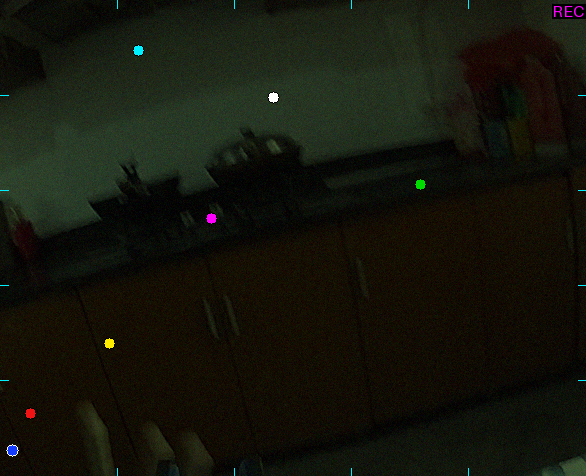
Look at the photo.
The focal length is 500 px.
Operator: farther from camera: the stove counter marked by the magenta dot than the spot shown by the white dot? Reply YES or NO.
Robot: NO
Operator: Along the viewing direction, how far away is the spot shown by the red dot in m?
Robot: Close to 1.35 m.
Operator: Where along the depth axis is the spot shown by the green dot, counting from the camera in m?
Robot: It's 1.49 m away.
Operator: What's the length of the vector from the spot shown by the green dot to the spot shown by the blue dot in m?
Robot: They're about 1.56 m apart.
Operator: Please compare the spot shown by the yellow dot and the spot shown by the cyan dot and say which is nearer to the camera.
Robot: The spot shown by the yellow dot, it seems.
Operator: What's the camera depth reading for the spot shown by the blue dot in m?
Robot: Its depth is about 1.36 m.
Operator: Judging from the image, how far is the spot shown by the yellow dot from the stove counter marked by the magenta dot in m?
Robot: Around 0.49 m, point to point.
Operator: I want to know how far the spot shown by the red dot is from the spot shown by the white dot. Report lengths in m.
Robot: Estimated: 1.42 m.
